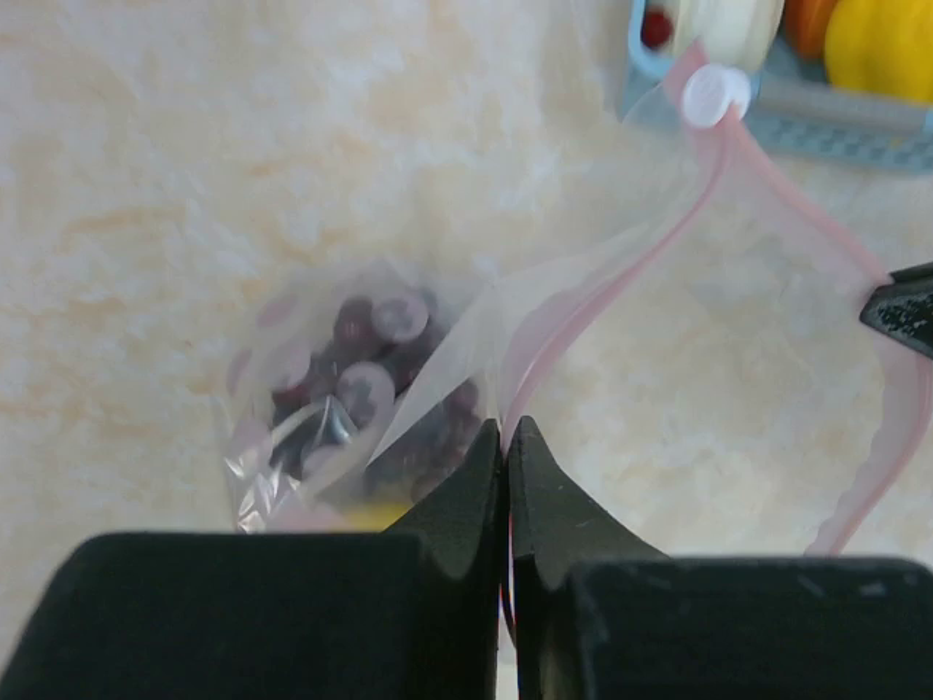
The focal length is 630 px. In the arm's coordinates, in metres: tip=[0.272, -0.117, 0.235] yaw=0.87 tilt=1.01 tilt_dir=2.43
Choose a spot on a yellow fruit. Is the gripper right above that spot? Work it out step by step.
Yellow fruit: at (908, 44)
Spot straight below the gripper: (506, 436)
Offset right in the picture ≈ 0.197 m
Offset up in the picture ≈ 0.190 m
Picture right, in the arm's axes = (cos(yaw), sin(yaw)) = (cos(0.87), sin(0.87)) = (0.645, 0.764)
Picture up, in the arm's axes = (-sin(yaw), cos(yaw)) = (-0.764, 0.645)
Move = offset right × picture right + offset up × picture up = 0.197 × (0.645, 0.764) + 0.190 × (-0.764, 0.645) = (-0.018, 0.273) m
New position = tip + move = (0.272, -0.117) + (-0.018, 0.273) = (0.254, 0.156) m
Distance to move = √((-0.018)² + 0.273²) = 0.274 m
Lined up (within 0.02 m)? 0.274 ≥ 0.02, so no
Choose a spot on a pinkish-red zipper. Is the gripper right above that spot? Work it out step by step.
Pinkish-red zipper: at (677, 234)
Spot straight below the gripper: (506, 436)
Offset right in the picture ≈ 0.101 m
Offset up in the picture ≈ 0.119 m
Picture right, in the arm's axes = (cos(yaw), sin(yaw)) = (cos(0.87), sin(0.87)) = (0.645, 0.764)
Picture up, in the arm's axes = (-sin(yaw), cos(yaw)) = (-0.764, 0.645)
Move = offset right × picture right + offset up × picture up = 0.101 × (0.645, 0.764) + 0.119 × (-0.764, 0.645) = (-0.026, 0.154) m
New position = tip + move = (0.272, -0.117) + (-0.026, 0.154) = (0.246, 0.037) m
Distance to move = √((-0.026)² + 0.154²) = 0.156 m
Lined up (within 0.02 m)? 0.156 ≥ 0.02, so no
